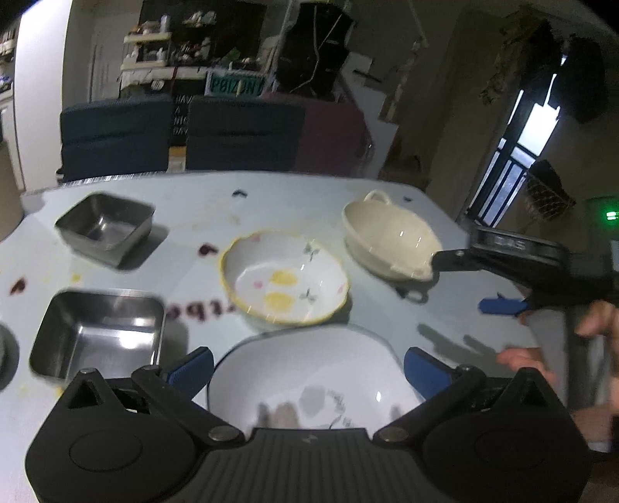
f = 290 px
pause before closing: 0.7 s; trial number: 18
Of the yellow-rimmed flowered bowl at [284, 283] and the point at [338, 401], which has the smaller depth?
The point at [338, 401].
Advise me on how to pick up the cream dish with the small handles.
Grip it gently by a handle or the rim and keep it level, since it may be breakable.
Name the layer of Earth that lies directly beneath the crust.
The mantle lies directly beneath Earth's crust.
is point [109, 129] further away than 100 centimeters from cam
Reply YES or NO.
NO.
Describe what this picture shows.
A gripper with blue-padded fingers is over a pale table holding several bowls and metal containers, with another gripper held by a hand on the right and chairs and shelves in the background.
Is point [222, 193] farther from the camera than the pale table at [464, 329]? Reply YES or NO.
YES.
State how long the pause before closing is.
The pause before closing is 0.7 s.
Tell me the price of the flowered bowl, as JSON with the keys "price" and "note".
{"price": null, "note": "The price can't be told from the photo."}
